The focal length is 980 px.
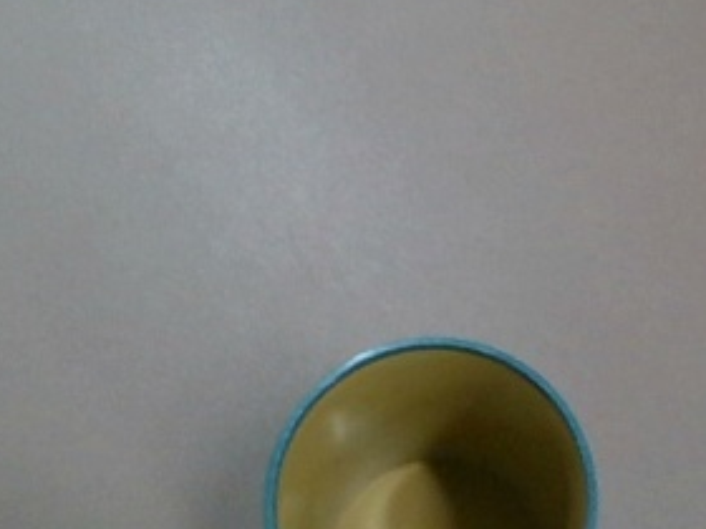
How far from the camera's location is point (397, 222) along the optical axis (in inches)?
15.23

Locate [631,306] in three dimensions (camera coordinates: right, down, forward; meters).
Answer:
(0.105, 0.016, 0.361)

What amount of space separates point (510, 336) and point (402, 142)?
0.319ft

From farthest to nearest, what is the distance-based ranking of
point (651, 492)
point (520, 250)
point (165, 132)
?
point (165, 132) > point (520, 250) > point (651, 492)

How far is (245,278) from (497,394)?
0.459 ft

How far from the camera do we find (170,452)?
35.1 cm

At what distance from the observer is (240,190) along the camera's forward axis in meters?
0.40

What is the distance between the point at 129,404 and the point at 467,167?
0.16 meters

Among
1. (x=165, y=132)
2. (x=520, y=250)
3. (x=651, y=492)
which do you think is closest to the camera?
(x=651, y=492)

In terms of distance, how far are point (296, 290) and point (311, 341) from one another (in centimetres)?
2.2

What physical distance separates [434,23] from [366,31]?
0.03 m

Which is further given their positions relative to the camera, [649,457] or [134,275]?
[134,275]

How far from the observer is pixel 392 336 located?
364 mm

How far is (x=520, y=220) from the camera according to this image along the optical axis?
1.254ft

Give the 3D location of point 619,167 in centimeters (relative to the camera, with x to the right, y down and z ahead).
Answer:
(10.9, -4.0, 39.0)

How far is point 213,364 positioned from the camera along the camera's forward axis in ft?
1.20

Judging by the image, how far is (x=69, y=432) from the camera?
0.36 m

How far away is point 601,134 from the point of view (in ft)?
1.31

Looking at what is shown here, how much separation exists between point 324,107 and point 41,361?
5.91 inches

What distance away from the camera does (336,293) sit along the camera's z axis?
0.37 m

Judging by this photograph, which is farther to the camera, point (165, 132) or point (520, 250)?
point (165, 132)

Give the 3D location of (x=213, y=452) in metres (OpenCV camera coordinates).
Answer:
(-0.048, 0.065, 0.350)
